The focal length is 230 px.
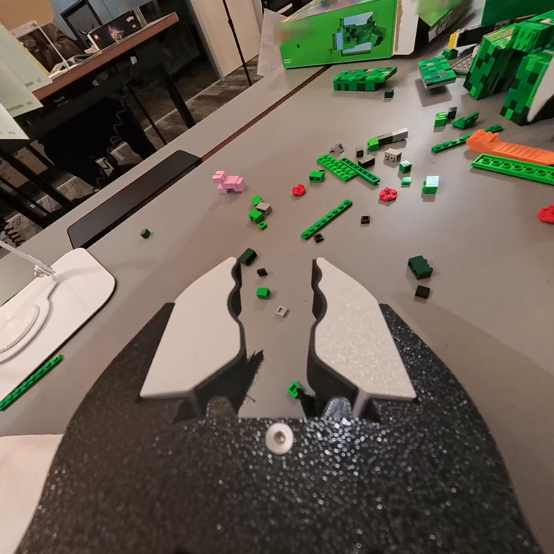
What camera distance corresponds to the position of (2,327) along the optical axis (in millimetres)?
282

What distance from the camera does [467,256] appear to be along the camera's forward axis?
0.176 metres

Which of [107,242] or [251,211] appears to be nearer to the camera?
[251,211]

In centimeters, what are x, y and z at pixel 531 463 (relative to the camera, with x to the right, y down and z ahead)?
(12.1, 8.9, 11.1)

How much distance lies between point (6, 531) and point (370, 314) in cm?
27.6

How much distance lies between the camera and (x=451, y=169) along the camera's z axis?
0.752ft

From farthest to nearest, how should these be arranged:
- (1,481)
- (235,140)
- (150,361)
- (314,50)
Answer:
(314,50)
(235,140)
(1,481)
(150,361)

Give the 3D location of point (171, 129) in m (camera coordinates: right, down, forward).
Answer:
(-1.300, -1.808, 2.858)

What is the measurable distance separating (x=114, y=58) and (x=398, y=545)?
174.3 centimetres

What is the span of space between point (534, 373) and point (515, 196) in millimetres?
146

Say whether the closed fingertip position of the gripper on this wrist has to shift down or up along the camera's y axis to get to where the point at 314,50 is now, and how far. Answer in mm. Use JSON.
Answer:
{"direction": "up", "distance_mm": 460}

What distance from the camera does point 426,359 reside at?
7.2cm

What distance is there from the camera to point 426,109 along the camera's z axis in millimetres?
299

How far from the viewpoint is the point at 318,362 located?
2.78 inches

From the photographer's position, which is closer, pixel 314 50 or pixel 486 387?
pixel 486 387

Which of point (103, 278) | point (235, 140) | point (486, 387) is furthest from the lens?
point (235, 140)

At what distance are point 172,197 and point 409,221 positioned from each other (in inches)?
13.09

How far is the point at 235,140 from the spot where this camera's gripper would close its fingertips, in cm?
37.1

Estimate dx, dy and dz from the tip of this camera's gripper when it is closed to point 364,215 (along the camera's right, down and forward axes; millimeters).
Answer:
(84, -50, 80)

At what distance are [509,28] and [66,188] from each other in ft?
12.603

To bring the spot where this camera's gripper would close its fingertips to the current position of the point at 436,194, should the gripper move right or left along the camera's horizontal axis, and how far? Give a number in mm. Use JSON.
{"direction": "right", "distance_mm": 149}

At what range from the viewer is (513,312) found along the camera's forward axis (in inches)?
5.80

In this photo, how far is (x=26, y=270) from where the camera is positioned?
37.2cm

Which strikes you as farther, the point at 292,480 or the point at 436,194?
the point at 436,194

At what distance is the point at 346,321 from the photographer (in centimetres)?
8.4

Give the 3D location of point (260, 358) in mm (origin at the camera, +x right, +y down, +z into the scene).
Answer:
(-12, 63, 180)

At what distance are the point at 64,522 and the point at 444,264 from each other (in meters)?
0.222
